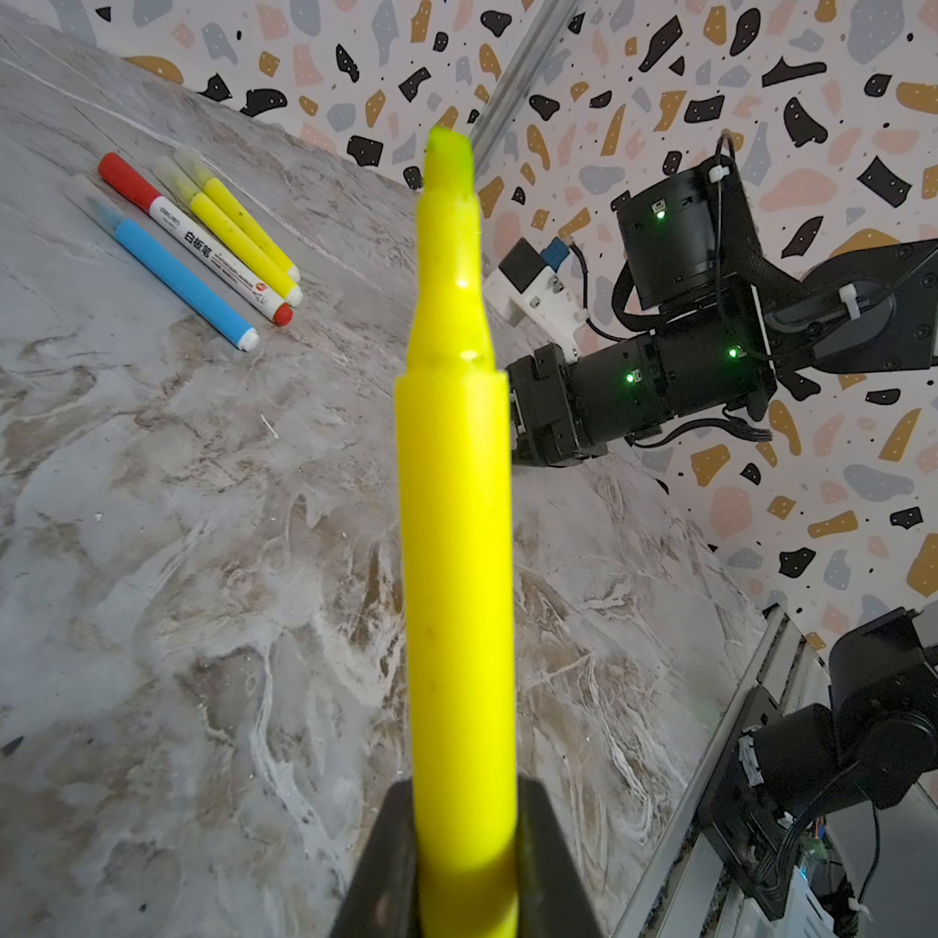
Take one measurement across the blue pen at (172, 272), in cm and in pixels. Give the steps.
Real size: about 14.9 cm
Opposite edges: (70, 181), (255, 346)
Apparent size = sqrt((255 - 70)^2 + (346 - 181)^2) = 248 px
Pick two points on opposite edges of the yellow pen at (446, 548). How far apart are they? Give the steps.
Real size: about 1.3 cm
Opposite edges: (403, 550), (511, 546)
Apparent size = sqrt((511 - 403)^2 + (550 - 546)^2) = 108 px
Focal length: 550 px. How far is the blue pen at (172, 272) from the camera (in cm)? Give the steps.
Distance = focal length * real size / apparent size = 550 * 14.9 / 248 = 33.0 cm
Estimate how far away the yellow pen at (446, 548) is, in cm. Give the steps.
Distance = focal length * real size / apparent size = 550 * 1.3 / 108 = 6.6 cm
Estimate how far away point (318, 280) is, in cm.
45.6
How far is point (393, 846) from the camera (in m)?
0.065
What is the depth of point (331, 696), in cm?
24.6
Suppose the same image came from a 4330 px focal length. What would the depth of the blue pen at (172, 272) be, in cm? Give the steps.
Distance = focal length * real size / apparent size = 4330 * 14.9 / 248 = 260.1 cm
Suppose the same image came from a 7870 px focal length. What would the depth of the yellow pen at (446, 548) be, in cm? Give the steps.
Distance = focal length * real size / apparent size = 7870 * 1.3 / 108 = 94.7 cm
